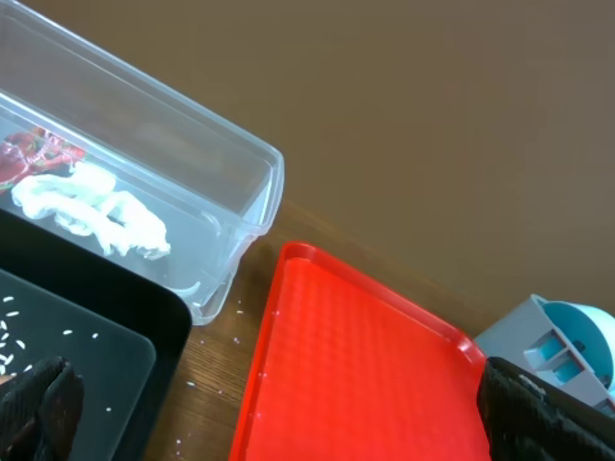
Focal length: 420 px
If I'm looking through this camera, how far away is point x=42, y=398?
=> The camera is 7.8cm from point x=42, y=398.
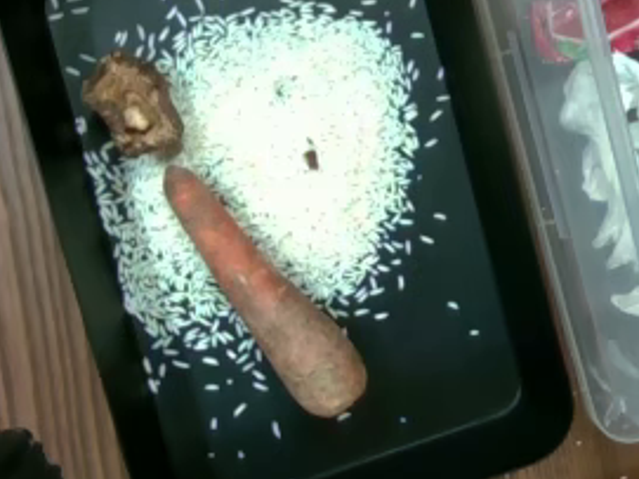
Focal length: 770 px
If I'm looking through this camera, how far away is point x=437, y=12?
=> The camera is 35.6cm from point x=437, y=12.
